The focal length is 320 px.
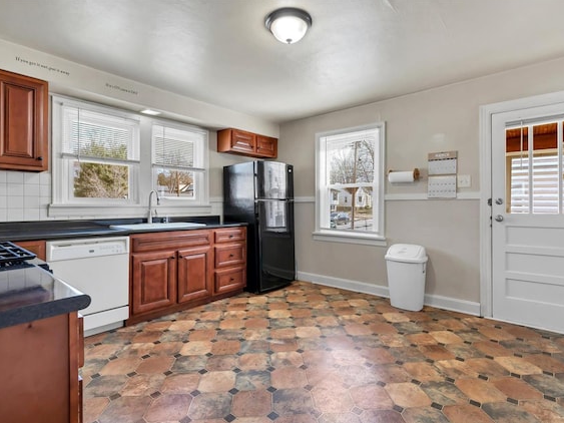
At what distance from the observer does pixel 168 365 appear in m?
2.21

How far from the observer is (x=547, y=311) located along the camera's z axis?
2.71 metres

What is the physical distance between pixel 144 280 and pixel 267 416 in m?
1.86

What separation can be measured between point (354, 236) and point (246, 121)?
209cm

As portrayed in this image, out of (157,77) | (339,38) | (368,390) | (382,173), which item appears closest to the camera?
(368,390)

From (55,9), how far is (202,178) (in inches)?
93.1

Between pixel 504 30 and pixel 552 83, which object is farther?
pixel 552 83

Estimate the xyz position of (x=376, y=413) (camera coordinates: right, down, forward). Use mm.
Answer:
(502, 1072, 1672)

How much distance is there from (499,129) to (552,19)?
1042 millimetres

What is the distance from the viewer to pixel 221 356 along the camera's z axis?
91.5 inches

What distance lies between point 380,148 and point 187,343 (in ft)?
9.46

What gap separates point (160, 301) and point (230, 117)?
237 cm

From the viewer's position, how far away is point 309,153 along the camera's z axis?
14.7 ft

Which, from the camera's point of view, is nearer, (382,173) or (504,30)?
(504,30)

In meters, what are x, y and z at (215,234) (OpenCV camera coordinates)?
(-0.75, 0.26, 3.66)

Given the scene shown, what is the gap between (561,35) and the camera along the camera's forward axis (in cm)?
226

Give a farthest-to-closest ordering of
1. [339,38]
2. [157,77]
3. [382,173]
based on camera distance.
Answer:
[382,173], [157,77], [339,38]

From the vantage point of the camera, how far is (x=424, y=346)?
7.95 ft

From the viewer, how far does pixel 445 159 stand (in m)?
3.25

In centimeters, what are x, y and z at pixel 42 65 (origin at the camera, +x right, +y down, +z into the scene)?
(-194, -119, 266)

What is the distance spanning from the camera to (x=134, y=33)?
7.60 ft

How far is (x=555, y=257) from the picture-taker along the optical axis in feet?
8.76

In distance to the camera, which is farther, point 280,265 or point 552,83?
point 280,265
